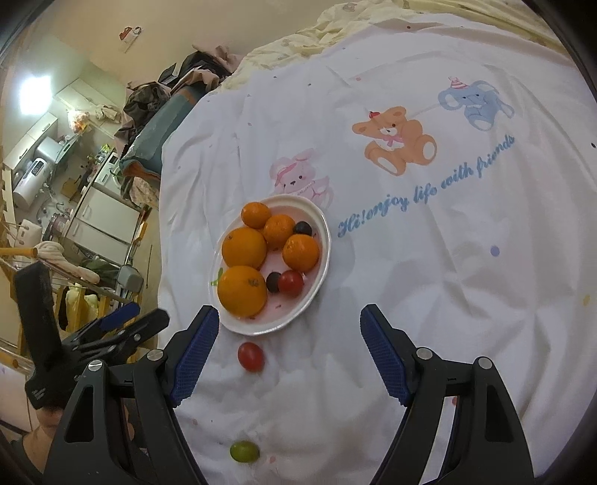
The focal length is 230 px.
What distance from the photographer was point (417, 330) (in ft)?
0.575

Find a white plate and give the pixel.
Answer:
[325,239]

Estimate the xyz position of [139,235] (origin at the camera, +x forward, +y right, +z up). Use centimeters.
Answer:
(212.9, -163.5, 13.7)

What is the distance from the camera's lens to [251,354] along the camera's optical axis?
0.242m

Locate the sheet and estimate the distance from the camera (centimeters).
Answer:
(448,261), 18.4 centimeters

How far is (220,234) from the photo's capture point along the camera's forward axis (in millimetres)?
385

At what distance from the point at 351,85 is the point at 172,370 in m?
0.492

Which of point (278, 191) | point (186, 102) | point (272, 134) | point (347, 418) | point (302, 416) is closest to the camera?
point (347, 418)

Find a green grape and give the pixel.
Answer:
(244, 451)

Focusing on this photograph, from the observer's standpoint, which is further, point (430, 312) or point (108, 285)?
point (108, 285)

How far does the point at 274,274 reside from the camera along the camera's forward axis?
0.284 meters

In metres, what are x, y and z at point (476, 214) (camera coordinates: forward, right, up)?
(0.175, 0.189, 0.034)

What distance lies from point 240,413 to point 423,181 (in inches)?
14.01

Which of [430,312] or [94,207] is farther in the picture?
[94,207]

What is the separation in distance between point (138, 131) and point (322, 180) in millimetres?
824

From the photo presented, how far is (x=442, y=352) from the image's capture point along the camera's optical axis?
153 mm

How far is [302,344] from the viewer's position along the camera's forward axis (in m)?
0.238

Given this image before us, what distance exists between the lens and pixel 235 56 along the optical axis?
956mm

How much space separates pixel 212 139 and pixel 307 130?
1.070 feet

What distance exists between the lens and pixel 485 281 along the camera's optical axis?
151 mm
